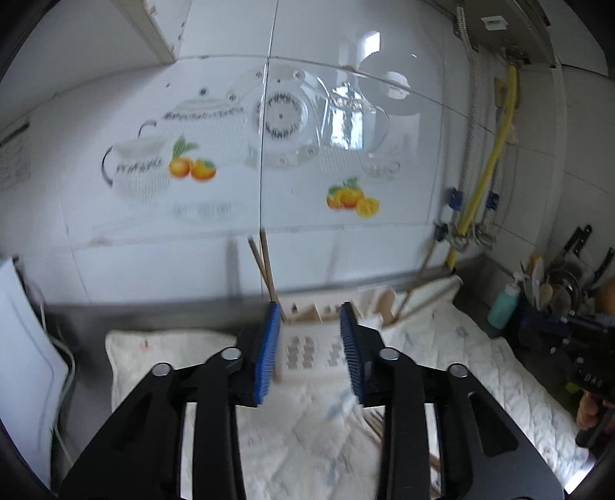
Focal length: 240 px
Q1. Point <438, 102> is how far from the camera in cm? Roughly is fine.
A1. 34

Q2. Point <206, 232> is how far from the camera in cm? Roughly is fine.
A2. 31

Q3. Point <245, 383> is how far from the camera in cm? Roughly is fine.
A3. 7

Q4. Point <152, 220> is how far from the camera in cm? Roughly is fine.
A4. 27

Q5. Point <188, 162> is how far from the camera in cm? Roughly is fine.
A5. 26

Q6. Point <139, 196> is how far from the camera in cm? Roughly is fine.
A6. 25

Q7. How far from the camera would you say point <477, 124> is in cm? Roughly is fine.
A7. 39

Q8. I want to know how far point <139, 196> is from point <188, 162>. (in cm) Roughly is fine.
A8. 8

